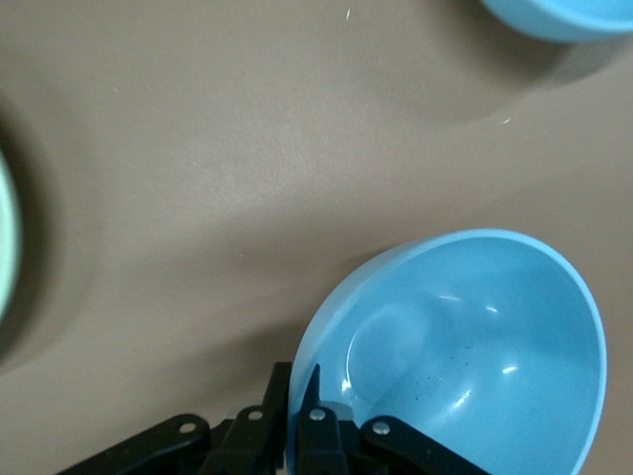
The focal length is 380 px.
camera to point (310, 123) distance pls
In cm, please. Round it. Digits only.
20
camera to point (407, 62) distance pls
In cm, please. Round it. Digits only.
20
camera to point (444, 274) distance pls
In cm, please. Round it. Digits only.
18
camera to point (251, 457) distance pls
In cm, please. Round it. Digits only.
9
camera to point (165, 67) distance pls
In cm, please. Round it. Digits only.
20
